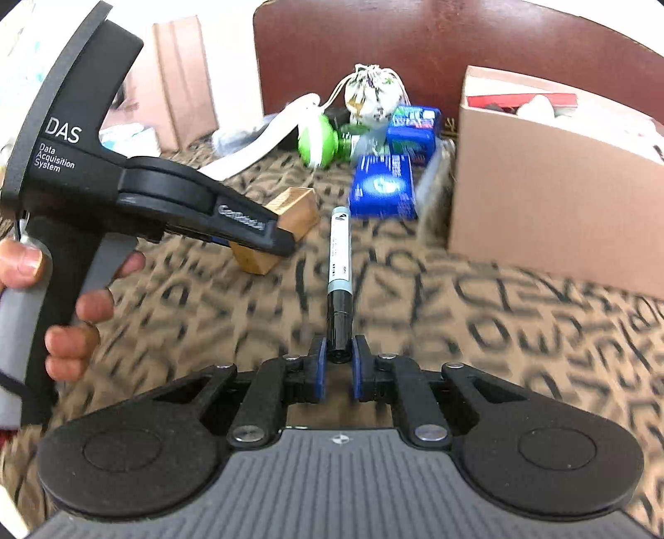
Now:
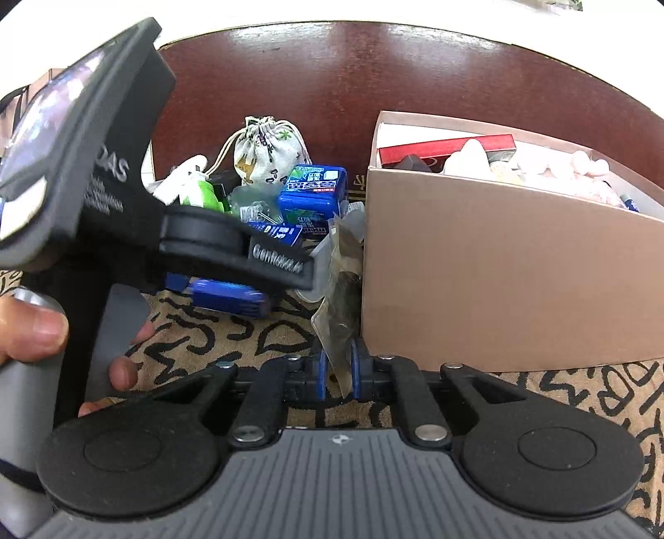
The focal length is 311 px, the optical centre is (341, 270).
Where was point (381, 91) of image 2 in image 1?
[468, 49]
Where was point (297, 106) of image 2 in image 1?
[397, 57]
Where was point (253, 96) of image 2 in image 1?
[358, 47]
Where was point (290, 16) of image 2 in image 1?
out of view
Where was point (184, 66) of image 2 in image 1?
[291, 20]
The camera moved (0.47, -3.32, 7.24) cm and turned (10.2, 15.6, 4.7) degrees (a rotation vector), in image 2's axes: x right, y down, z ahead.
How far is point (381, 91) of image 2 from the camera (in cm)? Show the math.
Match in image 1: (468, 49)
Lens distortion: too large to triangulate
Depth ≈ 32.5 cm
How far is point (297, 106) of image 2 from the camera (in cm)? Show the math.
Match in image 1: (397, 57)
Lens distortion: too large to triangulate
Depth ≈ 34.6 cm
